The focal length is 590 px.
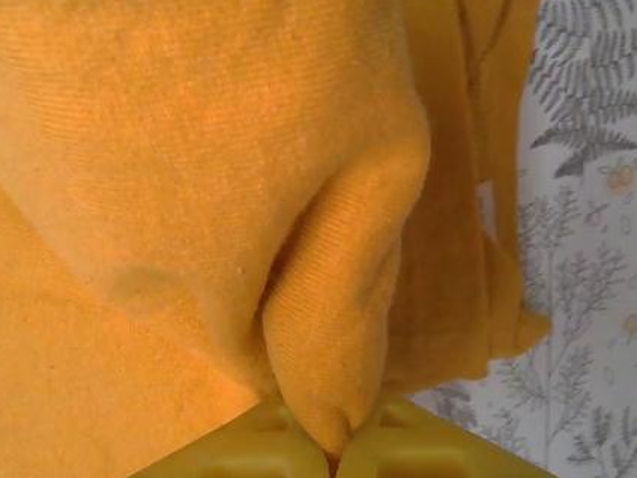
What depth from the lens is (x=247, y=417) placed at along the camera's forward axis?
8.4 cm

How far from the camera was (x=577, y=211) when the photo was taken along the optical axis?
0.863 feet

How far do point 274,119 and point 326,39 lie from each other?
1.0 centimetres

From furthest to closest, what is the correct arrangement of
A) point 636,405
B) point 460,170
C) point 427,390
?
1. point 636,405
2. point 427,390
3. point 460,170

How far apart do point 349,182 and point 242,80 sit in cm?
1.8

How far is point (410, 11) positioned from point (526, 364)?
173mm

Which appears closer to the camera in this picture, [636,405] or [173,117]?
[173,117]

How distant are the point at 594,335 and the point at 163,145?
278mm

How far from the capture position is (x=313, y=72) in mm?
63

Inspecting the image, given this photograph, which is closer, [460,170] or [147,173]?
[147,173]

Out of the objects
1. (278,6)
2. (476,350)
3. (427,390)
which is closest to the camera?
(278,6)

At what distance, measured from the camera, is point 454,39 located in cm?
21.1

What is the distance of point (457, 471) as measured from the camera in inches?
2.79

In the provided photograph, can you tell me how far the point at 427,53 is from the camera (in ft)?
0.694

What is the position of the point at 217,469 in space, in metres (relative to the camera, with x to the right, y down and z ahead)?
(-0.012, 0.028, 0.072)

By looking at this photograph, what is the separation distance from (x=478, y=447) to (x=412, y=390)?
189 millimetres

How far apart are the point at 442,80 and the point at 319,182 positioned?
0.533 ft

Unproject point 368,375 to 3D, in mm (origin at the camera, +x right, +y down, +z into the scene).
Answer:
(7, 18, 80)

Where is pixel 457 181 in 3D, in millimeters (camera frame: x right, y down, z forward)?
(54, -23, 229)

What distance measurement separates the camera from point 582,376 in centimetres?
29.5

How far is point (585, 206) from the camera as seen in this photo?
0.866 ft

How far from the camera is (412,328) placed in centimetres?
23.9
